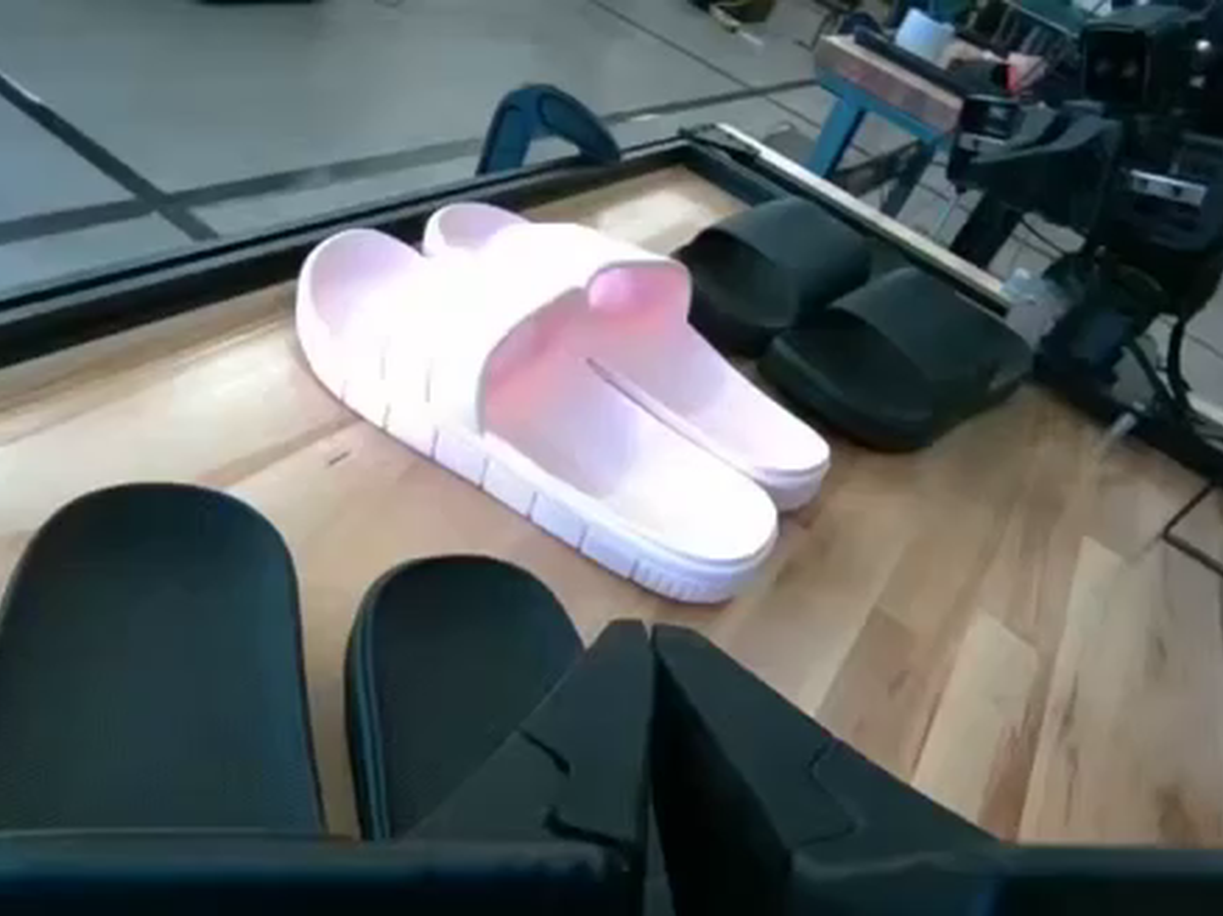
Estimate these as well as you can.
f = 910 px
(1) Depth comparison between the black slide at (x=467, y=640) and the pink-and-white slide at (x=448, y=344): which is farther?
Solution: The pink-and-white slide
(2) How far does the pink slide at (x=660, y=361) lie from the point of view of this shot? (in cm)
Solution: 46.0 cm
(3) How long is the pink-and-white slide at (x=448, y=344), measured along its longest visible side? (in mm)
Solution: 244 mm
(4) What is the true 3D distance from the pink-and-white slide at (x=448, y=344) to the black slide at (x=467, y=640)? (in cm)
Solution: 13.5 cm
